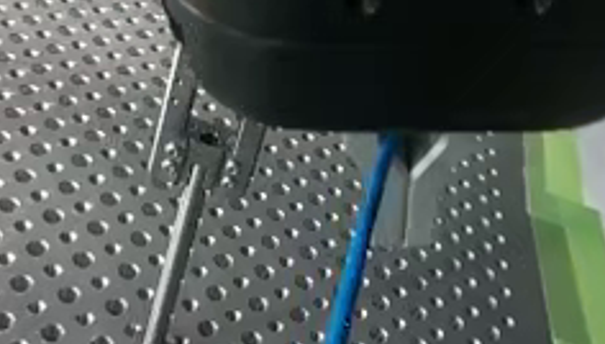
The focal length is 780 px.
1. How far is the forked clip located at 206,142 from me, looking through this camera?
0.244 m.
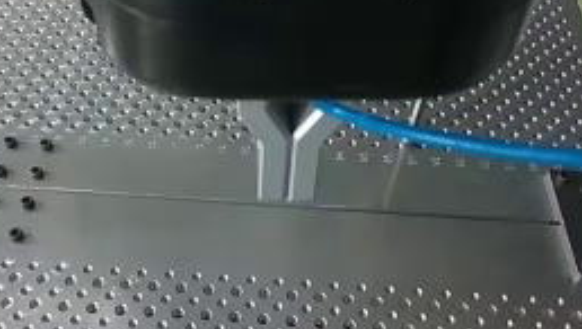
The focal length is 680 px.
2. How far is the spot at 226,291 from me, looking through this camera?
0.490 m.
